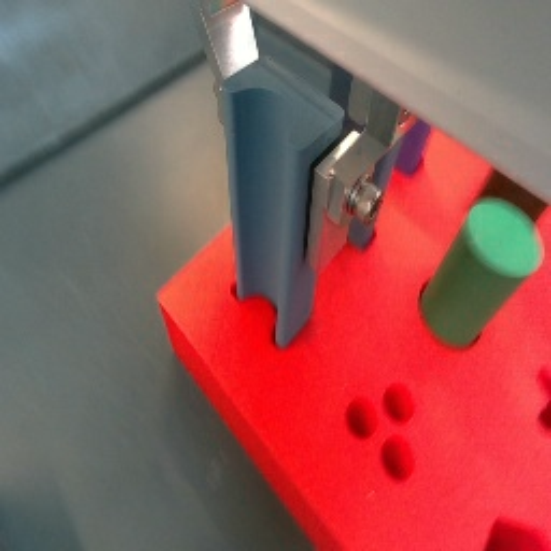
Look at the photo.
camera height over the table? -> It's 207 millimeters up.
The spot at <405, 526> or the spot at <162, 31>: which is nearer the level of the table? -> It's the spot at <162, 31>.
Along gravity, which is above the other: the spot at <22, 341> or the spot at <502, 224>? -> It's the spot at <502, 224>.
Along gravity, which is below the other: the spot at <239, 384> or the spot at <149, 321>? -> The spot at <149, 321> is lower.
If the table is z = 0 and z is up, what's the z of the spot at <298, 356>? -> Its height is 49 millimeters.
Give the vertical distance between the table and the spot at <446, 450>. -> Its height is 50 millimeters.
